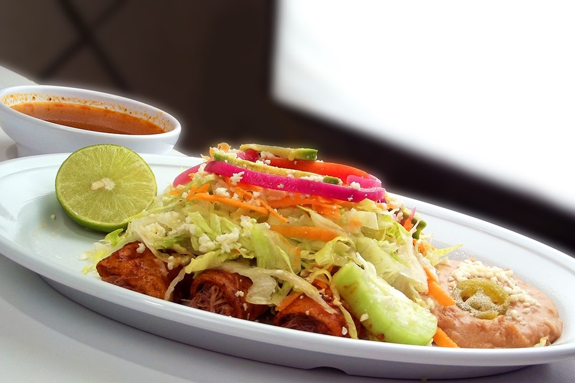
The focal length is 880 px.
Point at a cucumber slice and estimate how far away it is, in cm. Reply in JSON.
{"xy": [384, 308], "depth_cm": 36.2}
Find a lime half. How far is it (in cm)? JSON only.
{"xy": [104, 186], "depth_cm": 43.1}
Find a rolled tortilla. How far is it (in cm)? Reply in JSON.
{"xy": [137, 270], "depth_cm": 37.4}
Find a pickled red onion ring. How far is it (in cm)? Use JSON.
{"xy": [294, 184], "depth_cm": 39.8}
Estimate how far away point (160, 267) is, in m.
0.381
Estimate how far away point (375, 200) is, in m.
0.421
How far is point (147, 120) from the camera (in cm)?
53.5
